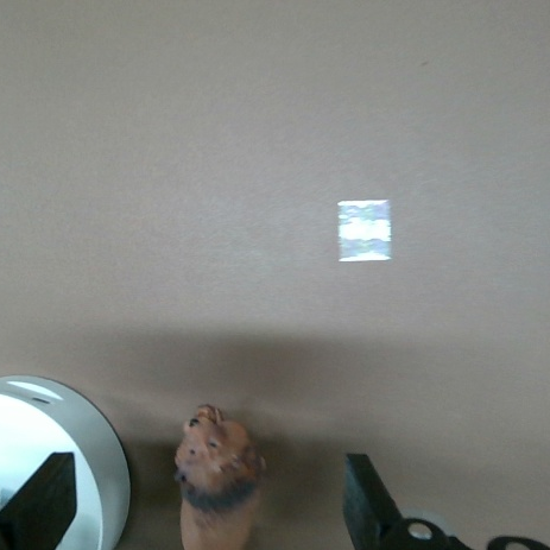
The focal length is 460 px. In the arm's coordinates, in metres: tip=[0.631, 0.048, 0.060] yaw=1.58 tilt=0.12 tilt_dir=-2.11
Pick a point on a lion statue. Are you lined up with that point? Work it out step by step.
Lion statue: at (215, 487)
Going straight down, the gripper lands at: (212, 461)
Gap right in the picture ≈ 0.001 m
Gap up in the picture ≈ -0.010 m
Picture right, in the arm's axes = (cos(yaw), sin(yaw)) = (cos(1.58), sin(1.58)) = (-0.009, 1.000)
Picture up, in the arm's axes = (-sin(yaw), cos(yaw)) = (-1.000, -0.009)
Move = gap right × picture right + gap up × picture up = 0.001 × (-0.009, 1.000) + (-0.010) × (-1.000, -0.009) = (0.010, 0.001) m
Goal = tip + move = (0.631, 0.048) + (0.010, 0.001) = (0.641, 0.049) m
Distance to move = √(0.010² + 0.001²) = 0.010 m
Lined up (within 0.02 m)? 0.010 < 0.02, so yes
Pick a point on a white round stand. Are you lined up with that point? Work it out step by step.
White round stand: at (11, 462)
Going straight down, the gripper lands at: (212, 461)
Gap right in the picture ≈ -0.100 m
Gap up in the picture ≈ -0.017 m
Picture right, in the arm's axes = (cos(yaw), sin(yaw)) = (cos(1.58), sin(1.58)) = (-0.009, 1.000)
Picture up, in the arm's axes = (-sin(yaw), cos(yaw)) = (-1.000, -0.009)
Move = gap right × picture right + gap up × picture up = -0.100 × (-0.009, 1.000) + (-0.017) × (-1.000, -0.009) = (0.018, -0.100) m
Goal = tip + move = (0.631, 0.048) + (0.018, -0.100) = (0.649, -0.052) m
Distance to move = √(0.018² + (-0.100)²) = 0.102 m
Lined up (within 0.02 m)? 0.102 ≥ 0.02, so no
